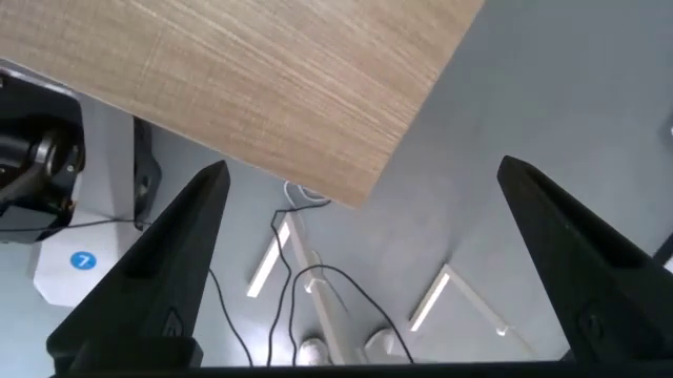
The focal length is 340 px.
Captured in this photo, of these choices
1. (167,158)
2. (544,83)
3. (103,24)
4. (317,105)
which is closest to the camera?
(103,24)

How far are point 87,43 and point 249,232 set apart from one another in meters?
0.941

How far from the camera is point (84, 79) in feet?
0.708

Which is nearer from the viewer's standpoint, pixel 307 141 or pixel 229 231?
pixel 307 141

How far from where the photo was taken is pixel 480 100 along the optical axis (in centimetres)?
115.6

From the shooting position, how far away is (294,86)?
0.258 m

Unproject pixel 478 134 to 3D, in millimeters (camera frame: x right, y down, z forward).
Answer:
(496, -184, 1208)

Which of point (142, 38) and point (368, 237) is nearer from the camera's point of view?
point (142, 38)

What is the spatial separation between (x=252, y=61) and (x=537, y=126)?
128.5 cm

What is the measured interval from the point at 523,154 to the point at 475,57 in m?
0.426

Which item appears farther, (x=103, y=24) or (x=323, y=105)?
(x=323, y=105)

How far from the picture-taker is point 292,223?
107.0 centimetres

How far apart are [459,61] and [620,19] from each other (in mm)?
625

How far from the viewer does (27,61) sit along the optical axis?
20.4cm

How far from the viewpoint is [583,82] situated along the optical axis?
123.8 cm

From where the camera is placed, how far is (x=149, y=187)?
0.904 metres

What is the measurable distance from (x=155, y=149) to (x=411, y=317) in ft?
3.764

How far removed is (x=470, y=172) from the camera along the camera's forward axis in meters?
1.282

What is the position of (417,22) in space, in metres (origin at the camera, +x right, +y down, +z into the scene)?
(0.063, -0.128, 0.268)

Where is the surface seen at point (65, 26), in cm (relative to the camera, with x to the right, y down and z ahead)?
(-16.1, -9.5, 20.3)

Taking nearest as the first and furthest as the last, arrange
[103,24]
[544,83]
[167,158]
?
[103,24], [167,158], [544,83]

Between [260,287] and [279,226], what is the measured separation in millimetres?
235

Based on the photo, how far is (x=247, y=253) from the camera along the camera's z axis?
114.0cm
